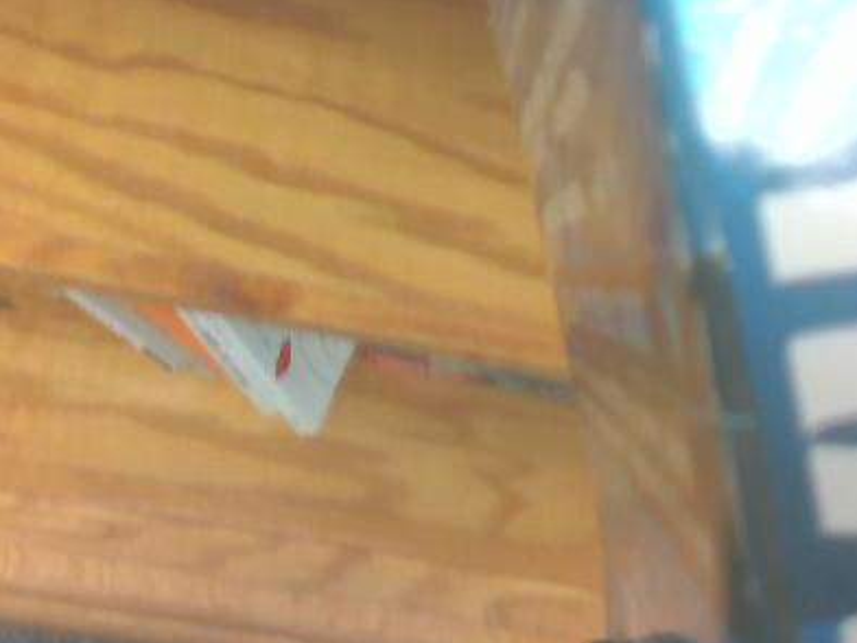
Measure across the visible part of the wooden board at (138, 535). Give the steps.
Actual size ≈ 17.5 cm
Edge pixels: (123, 637), (164, 374)
Apparent size = sqrt((164 - 123)^2 + (637 - 374)^2) = 266 px
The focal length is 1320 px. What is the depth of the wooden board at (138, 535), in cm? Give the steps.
Distance = focal length * actual size / apparent size = 1320 * 17.5 / 266 = 86.8 cm
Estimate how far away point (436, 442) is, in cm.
95.6
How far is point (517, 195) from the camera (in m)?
0.63
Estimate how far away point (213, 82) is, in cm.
62.8
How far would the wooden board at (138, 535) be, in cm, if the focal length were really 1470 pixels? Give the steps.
Distance = focal length * actual size / apparent size = 1470 * 17.5 / 266 = 96.7 cm
